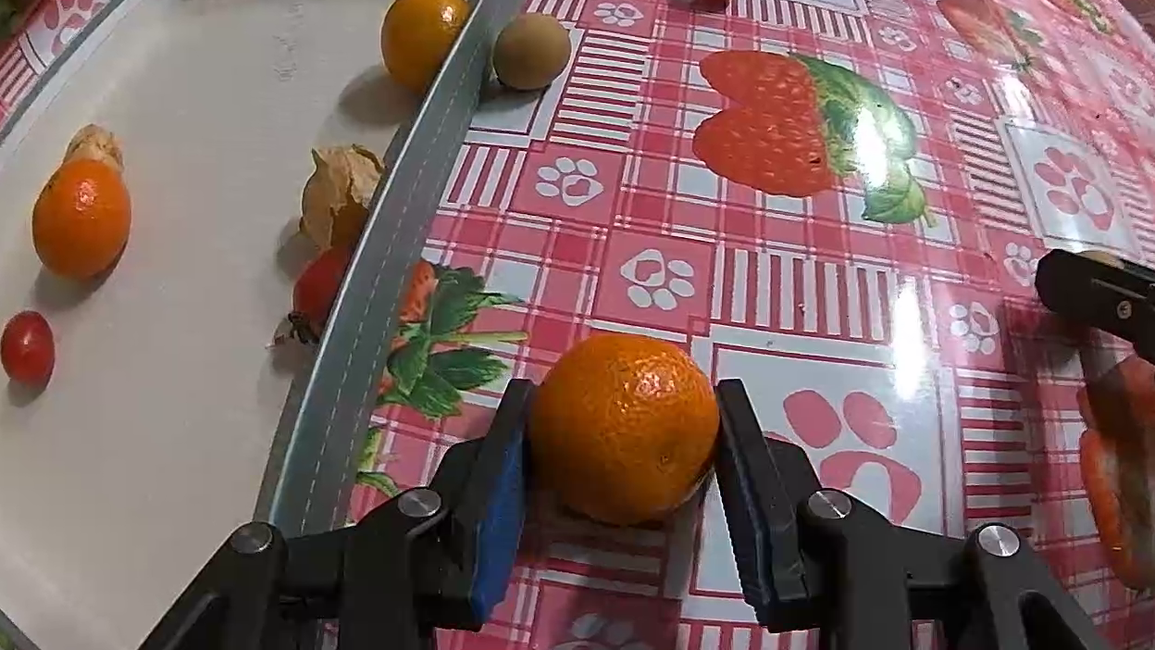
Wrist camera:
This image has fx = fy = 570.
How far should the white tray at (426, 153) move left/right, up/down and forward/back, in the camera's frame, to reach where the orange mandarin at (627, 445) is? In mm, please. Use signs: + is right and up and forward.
[+51, -58, -44]
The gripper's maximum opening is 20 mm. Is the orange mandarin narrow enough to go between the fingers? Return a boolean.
False
